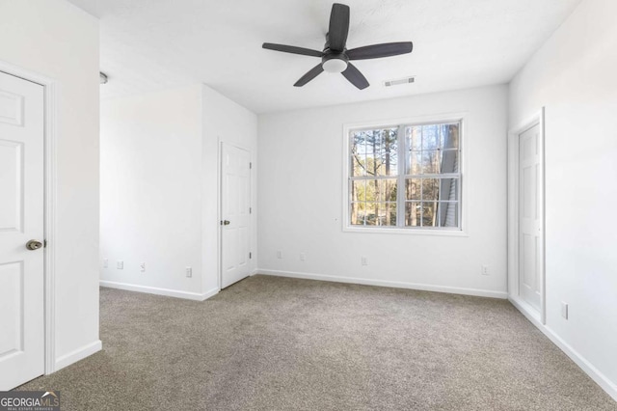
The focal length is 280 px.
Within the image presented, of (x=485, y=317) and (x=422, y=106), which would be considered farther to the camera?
(x=422, y=106)

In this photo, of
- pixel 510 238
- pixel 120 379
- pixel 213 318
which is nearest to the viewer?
pixel 120 379

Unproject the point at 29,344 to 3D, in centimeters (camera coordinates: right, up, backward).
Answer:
(-186, -93, -188)

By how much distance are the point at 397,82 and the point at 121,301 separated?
4331 mm

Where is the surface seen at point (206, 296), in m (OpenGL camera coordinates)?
(-1.29, -1.15, -3.56)

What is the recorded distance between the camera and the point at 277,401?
172 centimetres

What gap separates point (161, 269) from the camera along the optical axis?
3.70m

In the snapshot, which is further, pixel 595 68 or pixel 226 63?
pixel 226 63

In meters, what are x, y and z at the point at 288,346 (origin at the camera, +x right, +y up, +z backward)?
(-0.17, -1.20, -2.39)

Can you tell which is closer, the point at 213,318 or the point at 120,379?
the point at 120,379

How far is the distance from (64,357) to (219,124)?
9.51ft

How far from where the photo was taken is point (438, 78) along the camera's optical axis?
11.1 feet

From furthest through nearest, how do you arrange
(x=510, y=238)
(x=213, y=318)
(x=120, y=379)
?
(x=510, y=238)
(x=213, y=318)
(x=120, y=379)

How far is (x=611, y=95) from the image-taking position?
1817 mm

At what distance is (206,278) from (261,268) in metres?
1.28

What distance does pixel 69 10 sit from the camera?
208 centimetres

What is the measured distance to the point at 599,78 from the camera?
6.32 feet

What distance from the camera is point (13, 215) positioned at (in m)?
1.81

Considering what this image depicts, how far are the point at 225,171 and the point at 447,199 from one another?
124 inches

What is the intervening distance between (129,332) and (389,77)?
3868 millimetres

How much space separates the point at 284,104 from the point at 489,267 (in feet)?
11.9

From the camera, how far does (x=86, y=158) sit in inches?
86.2

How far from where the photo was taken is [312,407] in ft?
5.48
